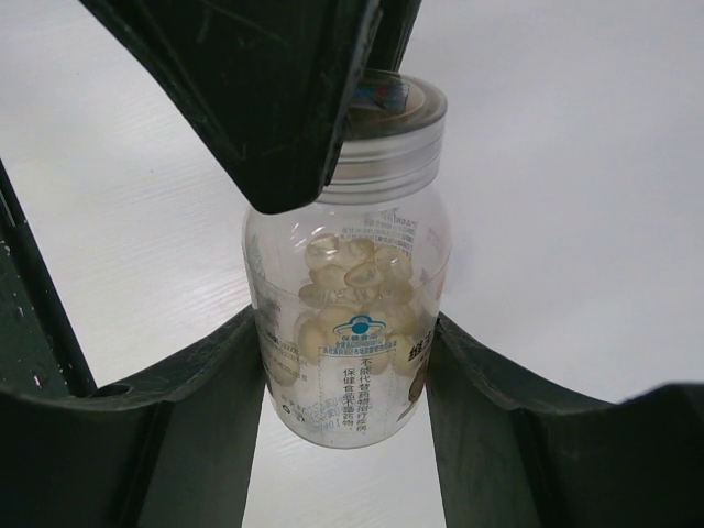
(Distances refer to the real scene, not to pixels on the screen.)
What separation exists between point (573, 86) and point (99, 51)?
1.312 feet

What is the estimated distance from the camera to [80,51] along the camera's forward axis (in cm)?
32.9

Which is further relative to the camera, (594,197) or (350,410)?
(594,197)

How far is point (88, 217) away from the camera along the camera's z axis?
33.1 centimetres

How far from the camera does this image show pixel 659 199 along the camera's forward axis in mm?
397

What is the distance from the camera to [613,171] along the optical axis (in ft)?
1.281

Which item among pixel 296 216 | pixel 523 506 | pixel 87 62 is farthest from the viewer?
pixel 87 62

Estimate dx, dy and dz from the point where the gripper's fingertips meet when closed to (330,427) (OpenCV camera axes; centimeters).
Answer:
(-0.3, 2.6, -3.5)

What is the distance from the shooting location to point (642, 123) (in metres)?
0.395

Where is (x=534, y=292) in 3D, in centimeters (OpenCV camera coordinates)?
(16.0, 2.5, 38.0)

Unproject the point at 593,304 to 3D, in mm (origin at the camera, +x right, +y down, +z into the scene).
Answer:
(217, 37, 388)

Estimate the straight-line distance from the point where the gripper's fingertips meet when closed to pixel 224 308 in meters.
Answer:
0.220

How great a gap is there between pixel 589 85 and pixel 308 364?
16.06 inches

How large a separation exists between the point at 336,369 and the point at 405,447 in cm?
29.8

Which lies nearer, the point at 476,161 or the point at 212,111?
the point at 212,111

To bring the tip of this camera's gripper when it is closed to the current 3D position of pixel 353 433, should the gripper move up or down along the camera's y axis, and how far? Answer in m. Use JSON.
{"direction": "down", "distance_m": 0.028}

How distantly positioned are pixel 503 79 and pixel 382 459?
1.129 feet

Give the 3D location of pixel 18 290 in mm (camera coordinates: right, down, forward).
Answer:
(-255, 21, 324)

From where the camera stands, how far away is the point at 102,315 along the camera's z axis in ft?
1.090

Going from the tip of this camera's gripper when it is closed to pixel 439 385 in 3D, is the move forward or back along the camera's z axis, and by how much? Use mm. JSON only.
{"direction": "back", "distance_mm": 35}

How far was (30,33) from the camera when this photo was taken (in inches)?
12.79

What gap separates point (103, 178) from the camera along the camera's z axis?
1.089ft

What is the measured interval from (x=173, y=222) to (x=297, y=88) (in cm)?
30.7

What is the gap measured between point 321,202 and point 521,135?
1.148 feet

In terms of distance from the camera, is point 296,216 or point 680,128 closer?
point 296,216

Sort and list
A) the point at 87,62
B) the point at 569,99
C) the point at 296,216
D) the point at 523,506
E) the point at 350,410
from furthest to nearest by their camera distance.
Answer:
the point at 569,99 → the point at 87,62 → the point at 350,410 → the point at 296,216 → the point at 523,506

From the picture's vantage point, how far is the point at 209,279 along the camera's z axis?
1.125 feet
